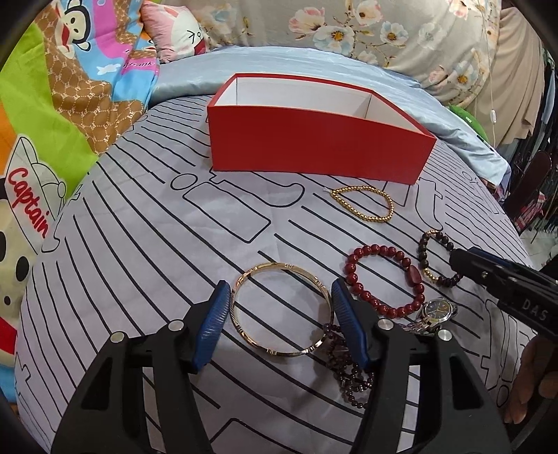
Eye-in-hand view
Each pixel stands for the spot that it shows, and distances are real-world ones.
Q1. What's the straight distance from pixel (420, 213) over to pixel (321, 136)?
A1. 12.9cm

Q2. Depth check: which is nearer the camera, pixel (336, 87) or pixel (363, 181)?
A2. Pixel (363, 181)

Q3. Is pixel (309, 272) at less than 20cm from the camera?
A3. Yes

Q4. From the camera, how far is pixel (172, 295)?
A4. 11.7cm

